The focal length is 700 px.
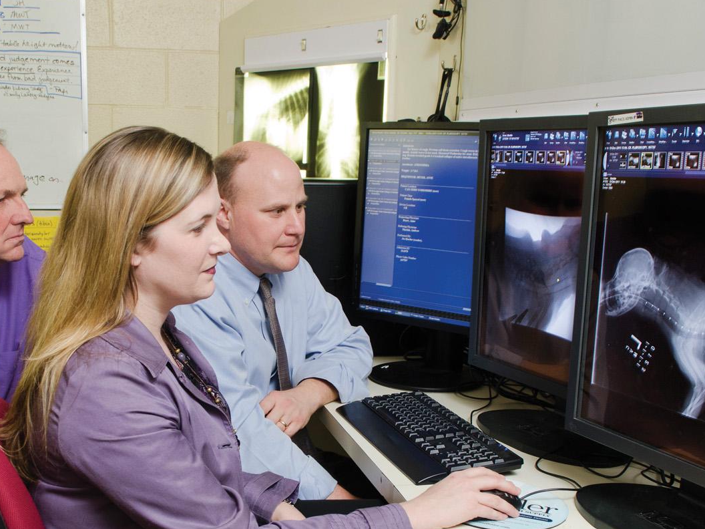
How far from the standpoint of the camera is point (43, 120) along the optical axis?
8.88 ft

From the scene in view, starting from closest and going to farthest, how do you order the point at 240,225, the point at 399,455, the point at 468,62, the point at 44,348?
the point at 44,348, the point at 399,455, the point at 240,225, the point at 468,62

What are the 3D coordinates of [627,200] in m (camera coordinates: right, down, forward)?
(0.41, -0.10, 1.04)

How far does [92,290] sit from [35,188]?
6.54 feet

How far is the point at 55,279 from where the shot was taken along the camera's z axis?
3.26 feet

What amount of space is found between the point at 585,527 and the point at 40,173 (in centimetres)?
243

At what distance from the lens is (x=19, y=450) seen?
957mm

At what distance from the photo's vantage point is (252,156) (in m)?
1.61

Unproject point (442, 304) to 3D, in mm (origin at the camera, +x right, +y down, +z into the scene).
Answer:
(211, 94, 1648)

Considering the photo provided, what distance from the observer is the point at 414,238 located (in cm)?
169

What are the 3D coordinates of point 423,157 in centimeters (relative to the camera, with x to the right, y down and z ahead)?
(17, -25, 166)

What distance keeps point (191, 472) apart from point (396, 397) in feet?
2.12

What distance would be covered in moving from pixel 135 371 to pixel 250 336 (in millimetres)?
656

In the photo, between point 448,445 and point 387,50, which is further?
point 387,50

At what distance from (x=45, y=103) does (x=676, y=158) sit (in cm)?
244

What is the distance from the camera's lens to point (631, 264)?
40.7 inches

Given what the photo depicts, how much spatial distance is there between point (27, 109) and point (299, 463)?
6.55ft

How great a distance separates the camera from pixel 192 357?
3.92 feet

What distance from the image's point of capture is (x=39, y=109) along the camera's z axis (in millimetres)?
2691

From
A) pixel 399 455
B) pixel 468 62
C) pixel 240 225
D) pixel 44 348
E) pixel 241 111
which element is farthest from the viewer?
pixel 241 111

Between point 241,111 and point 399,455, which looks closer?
point 399,455

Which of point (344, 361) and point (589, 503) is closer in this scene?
point (589, 503)

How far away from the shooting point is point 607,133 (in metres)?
1.07
